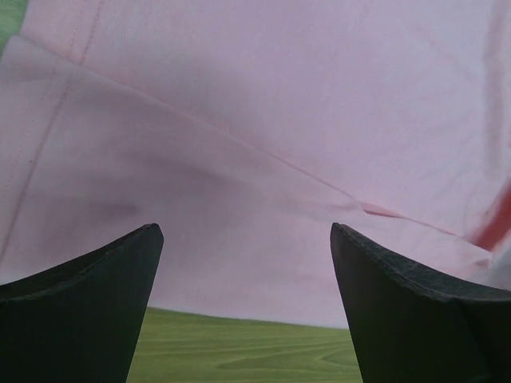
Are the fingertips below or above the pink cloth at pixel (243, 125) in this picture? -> below
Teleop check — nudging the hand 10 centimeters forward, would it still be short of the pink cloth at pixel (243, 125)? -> no
